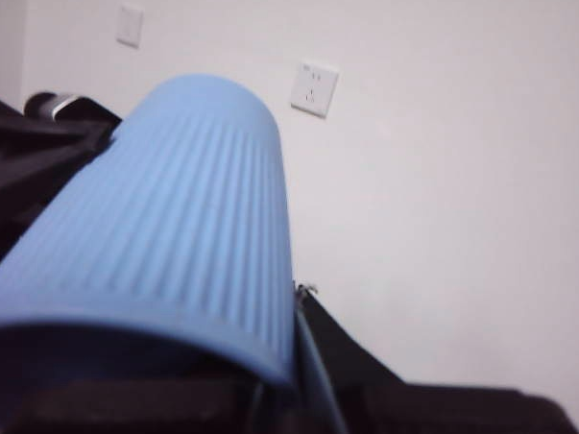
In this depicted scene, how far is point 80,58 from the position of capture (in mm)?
1039

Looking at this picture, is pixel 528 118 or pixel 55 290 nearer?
pixel 55 290

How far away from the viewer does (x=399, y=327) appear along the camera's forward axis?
0.845 m

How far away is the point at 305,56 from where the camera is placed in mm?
804

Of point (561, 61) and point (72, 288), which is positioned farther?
point (561, 61)

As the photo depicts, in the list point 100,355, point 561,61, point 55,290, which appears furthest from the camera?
point 561,61

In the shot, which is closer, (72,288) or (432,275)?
(72,288)

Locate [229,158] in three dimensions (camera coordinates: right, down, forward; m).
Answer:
(-0.017, -0.016, 0.122)

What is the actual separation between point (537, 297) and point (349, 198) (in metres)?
0.357

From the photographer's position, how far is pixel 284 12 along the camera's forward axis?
80.2 centimetres

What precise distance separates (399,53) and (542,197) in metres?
0.328

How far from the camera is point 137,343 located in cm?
13.6

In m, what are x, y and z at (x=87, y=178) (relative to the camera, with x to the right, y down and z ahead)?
(-0.051, -0.010, 0.109)

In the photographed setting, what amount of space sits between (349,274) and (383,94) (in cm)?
35.2

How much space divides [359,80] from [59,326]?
732 mm

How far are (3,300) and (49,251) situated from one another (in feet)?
0.040

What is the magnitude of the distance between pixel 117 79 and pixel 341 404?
1.079m

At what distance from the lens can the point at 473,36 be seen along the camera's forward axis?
680mm

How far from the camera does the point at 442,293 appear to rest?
788 mm

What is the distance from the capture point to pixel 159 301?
0.254 feet

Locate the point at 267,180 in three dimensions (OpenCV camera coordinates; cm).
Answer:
(-0.7, -1.1, 13.0)

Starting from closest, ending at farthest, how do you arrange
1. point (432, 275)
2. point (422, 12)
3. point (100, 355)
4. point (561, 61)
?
point (100, 355)
point (561, 61)
point (422, 12)
point (432, 275)

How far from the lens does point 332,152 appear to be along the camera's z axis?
32.58 inches
